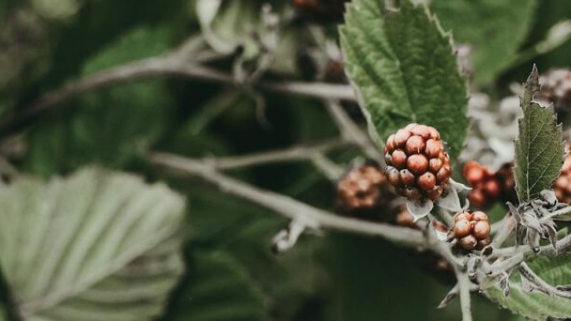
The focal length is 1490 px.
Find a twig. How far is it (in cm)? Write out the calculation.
Pixel: (286, 203)
Edge pixels: (148, 157), (429, 245)
Span in pixels = sqrt((429 - 148)**2 + (245 - 157)**2) = 294 px
Real span ~ 5.4 cm
Distance = focal length * real span / span in pixels = 1490 * 5.4 / 294 = 27.4 cm
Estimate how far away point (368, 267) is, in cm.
37.5
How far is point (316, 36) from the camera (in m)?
0.28
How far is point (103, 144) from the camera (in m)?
0.35
